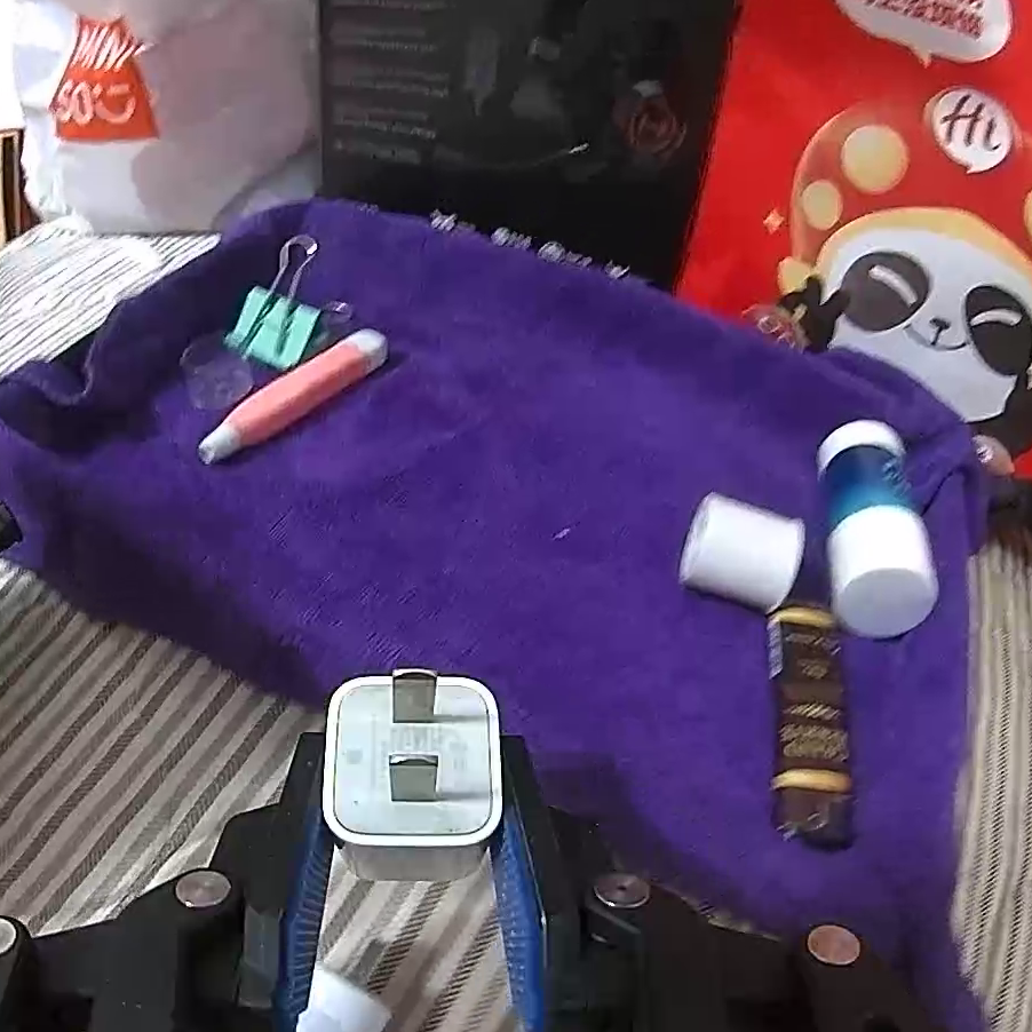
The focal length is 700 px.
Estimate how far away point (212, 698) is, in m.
0.191
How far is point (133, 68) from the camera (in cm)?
26.5
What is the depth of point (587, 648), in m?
0.197
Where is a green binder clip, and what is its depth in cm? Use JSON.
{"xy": [272, 333], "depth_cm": 28.1}
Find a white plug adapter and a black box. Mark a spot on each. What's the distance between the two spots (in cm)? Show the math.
White plug adapter: pixel (412, 808), depth ≈ 9.7 cm
Black box: pixel (526, 7), depth ≈ 23.4 cm
Gap in the image plane ≈ 29.0 cm
Depth gap = 23.4 - 9.7 = 13.7 cm
Total distance = √(gap in the image plane² + depth gap²) = √(29.0² + 13.7²) = 32.1 cm
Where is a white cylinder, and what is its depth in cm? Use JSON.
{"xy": [743, 555], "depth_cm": 19.0}
